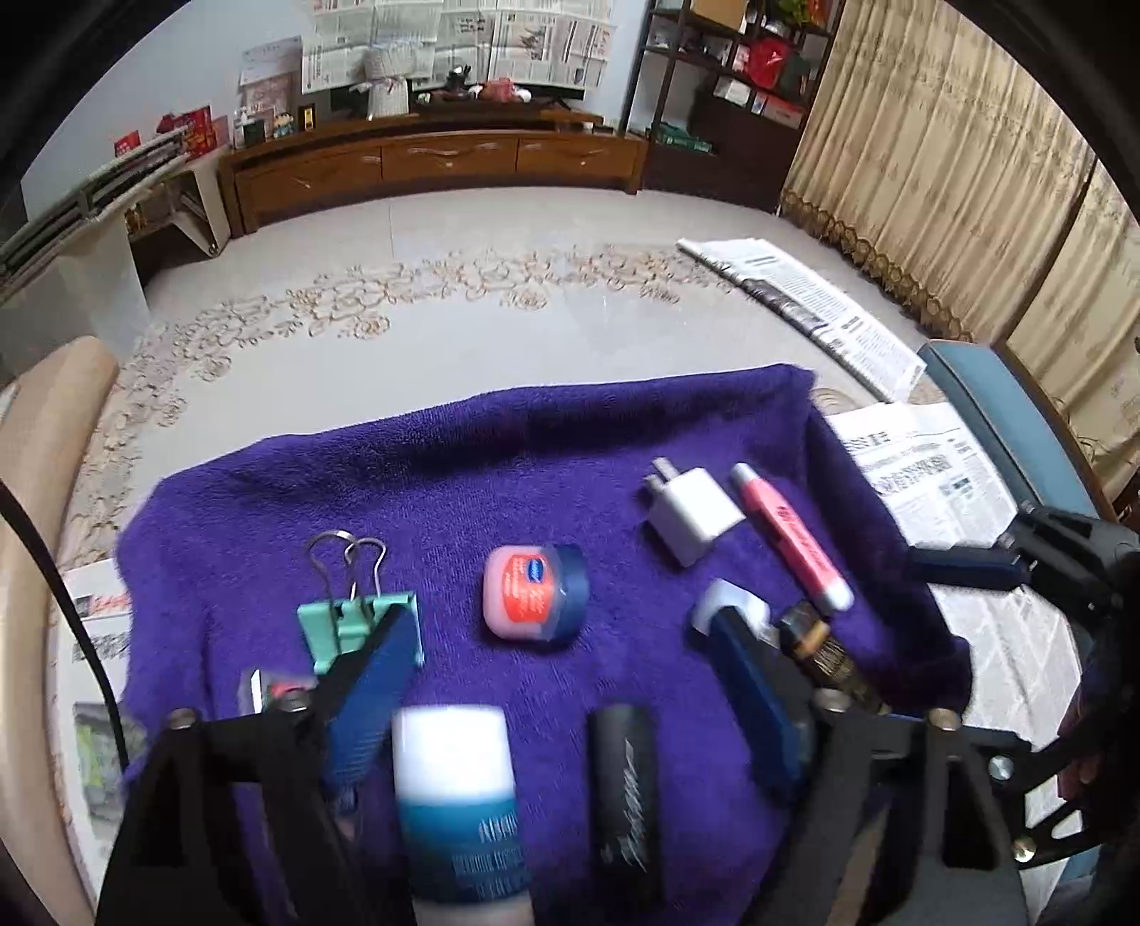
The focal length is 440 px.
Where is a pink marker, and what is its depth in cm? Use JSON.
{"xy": [809, 564], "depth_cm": 17.5}
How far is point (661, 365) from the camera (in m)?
0.26
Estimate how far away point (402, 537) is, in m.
0.17
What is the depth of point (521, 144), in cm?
136.9
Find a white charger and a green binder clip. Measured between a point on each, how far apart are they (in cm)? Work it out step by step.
White charger: pixel (690, 512), depth: about 16.3 cm
Green binder clip: pixel (334, 625), depth: about 12.8 cm
Difference across the image: about 13.1 cm
Depth difference = 16.3 - 12.8 = 3.5 cm
Total distance = sqrt(difference across the image^2 + depth difference^2) = sqrt(13.1^2 + 3.5^2) = 13.6 cm
